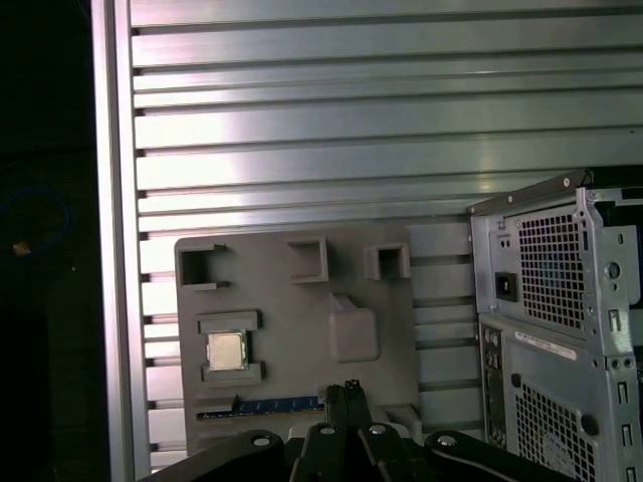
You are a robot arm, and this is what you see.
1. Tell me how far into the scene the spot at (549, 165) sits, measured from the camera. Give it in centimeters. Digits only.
38.8
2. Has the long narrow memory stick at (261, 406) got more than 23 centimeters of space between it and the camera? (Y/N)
Y.
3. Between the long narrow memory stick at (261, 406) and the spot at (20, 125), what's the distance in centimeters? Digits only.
133.0
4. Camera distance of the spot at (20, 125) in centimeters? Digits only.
121.2
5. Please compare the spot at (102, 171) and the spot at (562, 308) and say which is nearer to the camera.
spot at (562, 308)
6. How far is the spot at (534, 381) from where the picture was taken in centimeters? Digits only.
27.9
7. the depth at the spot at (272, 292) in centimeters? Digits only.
37.1
